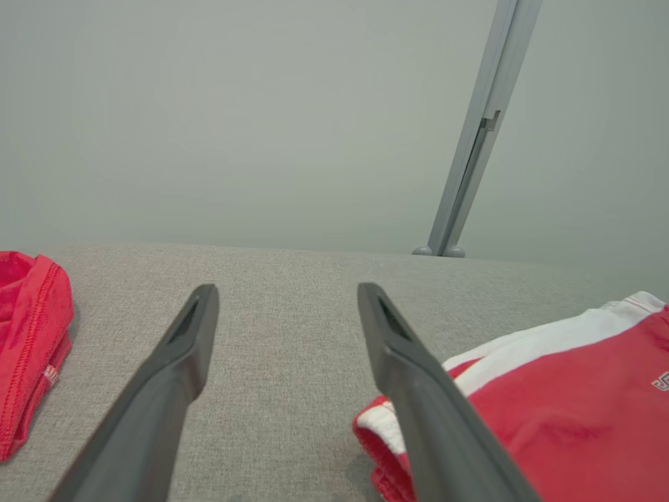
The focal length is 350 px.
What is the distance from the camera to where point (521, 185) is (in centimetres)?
70.6

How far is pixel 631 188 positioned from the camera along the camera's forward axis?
0.728 metres

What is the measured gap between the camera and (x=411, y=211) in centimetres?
70.0

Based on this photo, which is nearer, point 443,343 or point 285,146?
point 443,343

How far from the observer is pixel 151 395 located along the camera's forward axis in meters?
0.064

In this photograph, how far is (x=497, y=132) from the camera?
0.654 m

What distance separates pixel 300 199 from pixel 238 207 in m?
0.119

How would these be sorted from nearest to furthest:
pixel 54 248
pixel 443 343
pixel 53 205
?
pixel 443 343 → pixel 54 248 → pixel 53 205

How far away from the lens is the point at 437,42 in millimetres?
568

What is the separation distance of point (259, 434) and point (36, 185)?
0.680m

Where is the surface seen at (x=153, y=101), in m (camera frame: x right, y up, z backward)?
(-0.294, 0.244, -0.551)

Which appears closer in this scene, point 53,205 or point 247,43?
point 247,43

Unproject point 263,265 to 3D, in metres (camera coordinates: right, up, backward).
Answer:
(-0.072, -0.015, -0.352)

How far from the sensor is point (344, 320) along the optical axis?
0.281m

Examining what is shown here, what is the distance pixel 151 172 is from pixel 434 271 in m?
0.510

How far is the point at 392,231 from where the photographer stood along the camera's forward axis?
28.19 inches

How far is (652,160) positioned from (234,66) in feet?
2.549

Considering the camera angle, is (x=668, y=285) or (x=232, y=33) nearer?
(x=668, y=285)

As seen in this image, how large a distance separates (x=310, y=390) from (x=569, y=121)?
2.258 feet

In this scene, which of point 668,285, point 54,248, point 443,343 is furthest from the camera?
point 668,285

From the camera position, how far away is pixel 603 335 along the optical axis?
27.8 centimetres

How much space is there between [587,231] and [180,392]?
89.0 cm

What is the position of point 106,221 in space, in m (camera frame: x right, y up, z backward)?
(-0.436, 0.057, -0.632)
